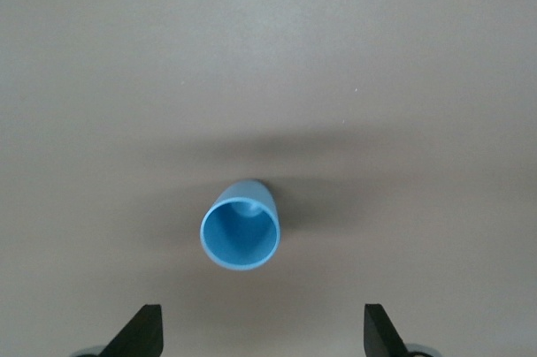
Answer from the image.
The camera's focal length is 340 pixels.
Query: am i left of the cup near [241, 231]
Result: No.
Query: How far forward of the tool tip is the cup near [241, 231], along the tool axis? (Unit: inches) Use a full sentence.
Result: In the pointing direction, the distance still to close between the jaws and the cup near [241, 231] is 10.1 in.
